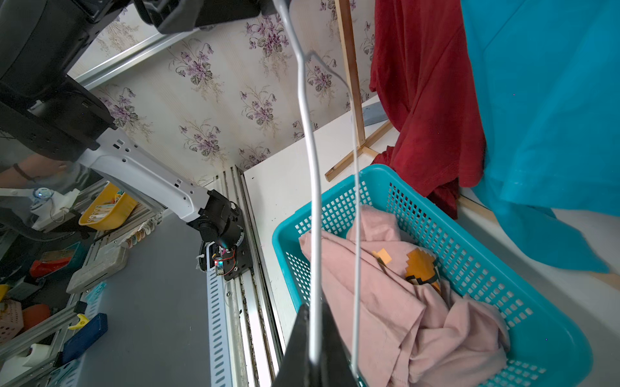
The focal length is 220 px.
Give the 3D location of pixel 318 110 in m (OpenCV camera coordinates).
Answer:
(0.023, -0.281, 0.804)

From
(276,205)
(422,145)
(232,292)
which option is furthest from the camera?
(276,205)

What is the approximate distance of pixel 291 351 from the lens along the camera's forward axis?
0.230 ft

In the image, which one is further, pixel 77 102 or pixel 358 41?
pixel 358 41

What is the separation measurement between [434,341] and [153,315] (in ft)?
1.931

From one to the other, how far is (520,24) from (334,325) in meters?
0.209

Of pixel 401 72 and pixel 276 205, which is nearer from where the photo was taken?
pixel 401 72

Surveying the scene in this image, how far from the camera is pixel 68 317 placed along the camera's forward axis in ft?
1.885

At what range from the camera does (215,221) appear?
0.467m

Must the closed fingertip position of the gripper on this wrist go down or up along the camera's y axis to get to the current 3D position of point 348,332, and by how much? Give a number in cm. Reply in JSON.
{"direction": "down", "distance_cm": 14.2}

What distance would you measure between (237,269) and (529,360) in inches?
19.50

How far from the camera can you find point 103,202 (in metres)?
0.841

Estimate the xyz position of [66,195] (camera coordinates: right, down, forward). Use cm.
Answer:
(-114.5, 1.6, 101.0)

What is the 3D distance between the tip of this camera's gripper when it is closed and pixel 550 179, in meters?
0.143

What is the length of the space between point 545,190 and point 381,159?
1.472 ft

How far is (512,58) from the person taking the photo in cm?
15.8

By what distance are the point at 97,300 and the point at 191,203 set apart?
1.509 feet

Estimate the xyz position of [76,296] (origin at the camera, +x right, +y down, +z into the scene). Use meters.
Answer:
(-0.679, 0.280, 0.625)

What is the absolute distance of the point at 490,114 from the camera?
19.5 cm

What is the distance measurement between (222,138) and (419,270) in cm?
67.2

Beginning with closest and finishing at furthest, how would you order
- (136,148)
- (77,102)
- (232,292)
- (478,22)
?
(478,22) → (77,102) → (136,148) → (232,292)

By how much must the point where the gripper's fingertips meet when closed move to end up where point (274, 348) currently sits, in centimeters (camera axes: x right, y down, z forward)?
(-7.0, 21.4, 29.9)

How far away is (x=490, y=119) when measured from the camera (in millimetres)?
198

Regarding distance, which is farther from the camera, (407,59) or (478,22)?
(407,59)

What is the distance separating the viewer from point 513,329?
0.908 feet

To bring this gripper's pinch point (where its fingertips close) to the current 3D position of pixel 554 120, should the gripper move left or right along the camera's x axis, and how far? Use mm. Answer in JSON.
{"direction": "right", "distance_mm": 122}

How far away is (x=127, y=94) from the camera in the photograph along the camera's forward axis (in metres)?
0.566
